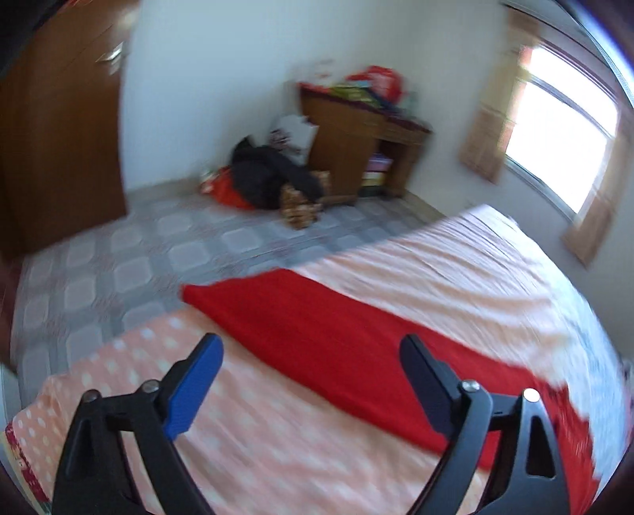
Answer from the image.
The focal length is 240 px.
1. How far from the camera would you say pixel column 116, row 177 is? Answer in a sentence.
It's 92 centimetres away.
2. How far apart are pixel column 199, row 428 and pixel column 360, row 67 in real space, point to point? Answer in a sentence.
It's about 233 centimetres.
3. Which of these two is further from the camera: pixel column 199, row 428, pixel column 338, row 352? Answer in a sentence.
Pixel column 338, row 352 is further.
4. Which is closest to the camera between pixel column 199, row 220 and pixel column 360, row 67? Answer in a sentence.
Pixel column 199, row 220 sits closer.
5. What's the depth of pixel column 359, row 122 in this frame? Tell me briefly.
Around 125 centimetres.
